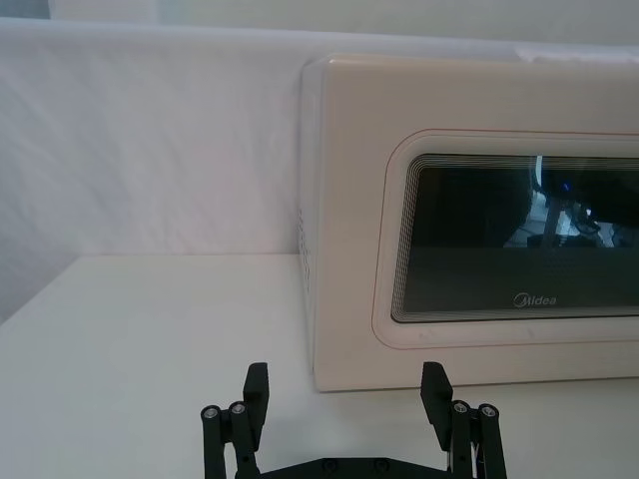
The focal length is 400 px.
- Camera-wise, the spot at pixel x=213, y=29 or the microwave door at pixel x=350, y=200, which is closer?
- The microwave door at pixel x=350, y=200
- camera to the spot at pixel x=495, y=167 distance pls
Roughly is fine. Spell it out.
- Two hundred fifty millimetres
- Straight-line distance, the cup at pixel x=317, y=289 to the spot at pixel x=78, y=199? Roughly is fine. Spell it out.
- Cup not visible
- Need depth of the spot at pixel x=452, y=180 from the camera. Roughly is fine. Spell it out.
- Two hundred fifty millimetres
